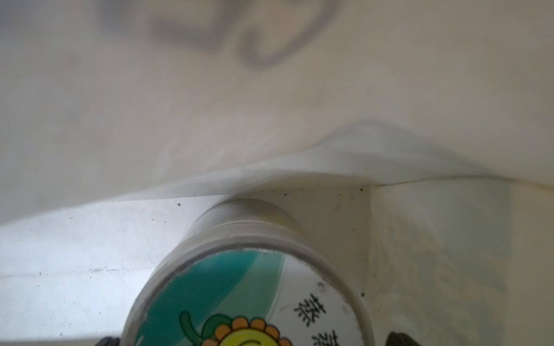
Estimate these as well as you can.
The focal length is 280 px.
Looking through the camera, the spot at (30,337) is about 16.3 cm away.
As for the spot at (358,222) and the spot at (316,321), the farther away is the spot at (358,222).
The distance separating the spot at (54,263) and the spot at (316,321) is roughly 18.6 cm.
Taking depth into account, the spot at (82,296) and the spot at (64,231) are 4.4 cm apart.
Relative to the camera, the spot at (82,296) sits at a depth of 17.1 cm.
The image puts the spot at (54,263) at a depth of 17.5 cm.
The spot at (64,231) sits 17.9 cm from the camera.
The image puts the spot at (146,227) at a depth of 18.3 cm.
